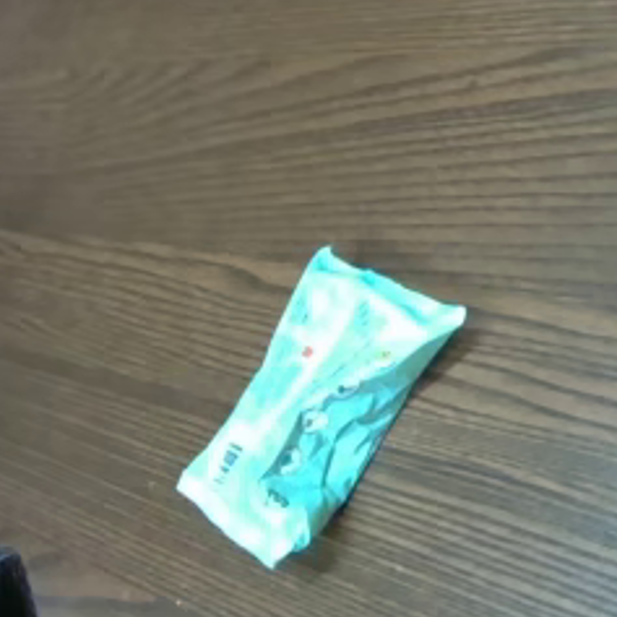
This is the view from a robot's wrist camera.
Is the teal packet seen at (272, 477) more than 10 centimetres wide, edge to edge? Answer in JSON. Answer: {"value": false}
